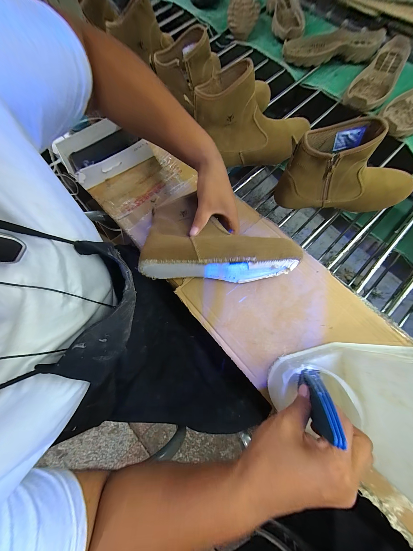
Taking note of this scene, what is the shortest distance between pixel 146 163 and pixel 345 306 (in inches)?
20.83

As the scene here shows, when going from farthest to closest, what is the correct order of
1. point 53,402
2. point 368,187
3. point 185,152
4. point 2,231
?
1. point 368,187
2. point 185,152
3. point 53,402
4. point 2,231

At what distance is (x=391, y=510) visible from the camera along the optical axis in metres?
0.246

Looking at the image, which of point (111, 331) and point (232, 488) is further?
point (111, 331)

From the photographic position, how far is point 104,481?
0.773 ft

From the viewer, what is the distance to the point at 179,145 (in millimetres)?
260

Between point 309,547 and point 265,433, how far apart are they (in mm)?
469

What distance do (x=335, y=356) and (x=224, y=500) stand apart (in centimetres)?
21.7

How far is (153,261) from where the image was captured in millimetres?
278

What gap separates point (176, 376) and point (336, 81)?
971 millimetres

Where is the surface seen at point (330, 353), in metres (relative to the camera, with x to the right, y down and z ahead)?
(0.187, 0.118, 0.264)

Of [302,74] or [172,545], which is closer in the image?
[172,545]

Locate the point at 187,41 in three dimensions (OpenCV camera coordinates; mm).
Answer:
(-38, -494, 372)

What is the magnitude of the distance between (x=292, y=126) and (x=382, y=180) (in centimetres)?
22.7

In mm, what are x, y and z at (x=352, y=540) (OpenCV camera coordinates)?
(287, 517, 342)

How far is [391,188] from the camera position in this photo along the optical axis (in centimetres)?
35.2

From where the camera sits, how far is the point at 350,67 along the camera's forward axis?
1.768 ft

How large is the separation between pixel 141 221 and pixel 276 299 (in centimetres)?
32.4

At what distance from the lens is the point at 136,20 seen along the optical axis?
15.95 inches

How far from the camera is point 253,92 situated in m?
0.334

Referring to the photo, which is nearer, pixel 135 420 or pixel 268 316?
pixel 268 316

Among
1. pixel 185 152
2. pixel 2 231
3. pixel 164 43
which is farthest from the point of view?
pixel 164 43

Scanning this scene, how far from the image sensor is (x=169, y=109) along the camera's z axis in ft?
0.754
